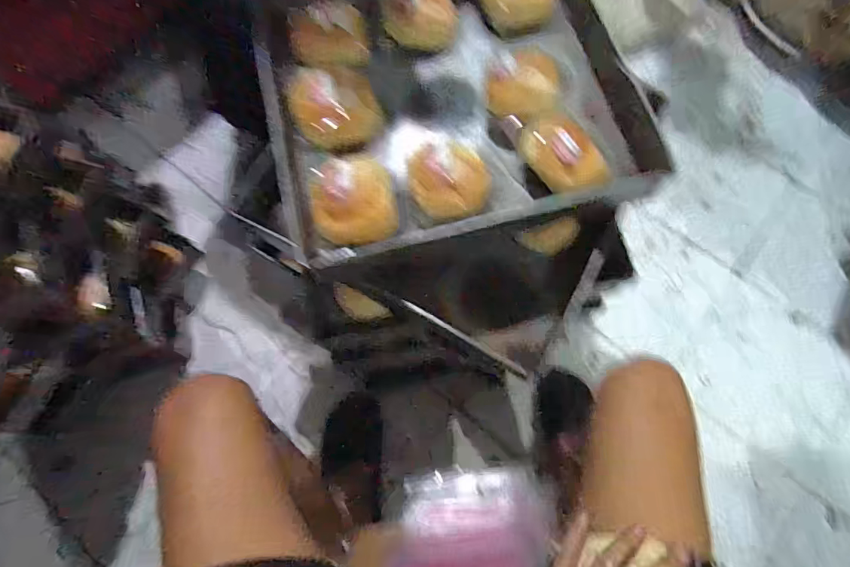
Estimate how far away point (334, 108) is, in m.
0.56
